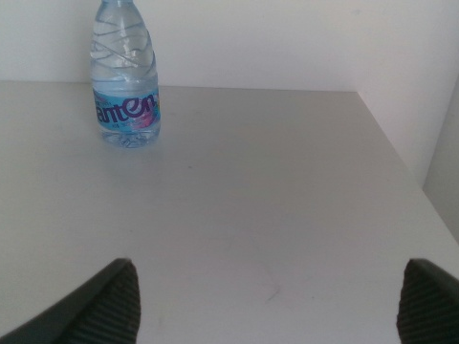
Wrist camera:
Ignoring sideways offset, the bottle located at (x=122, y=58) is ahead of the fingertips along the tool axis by 33.7 centimetres.
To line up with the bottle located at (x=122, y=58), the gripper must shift left.
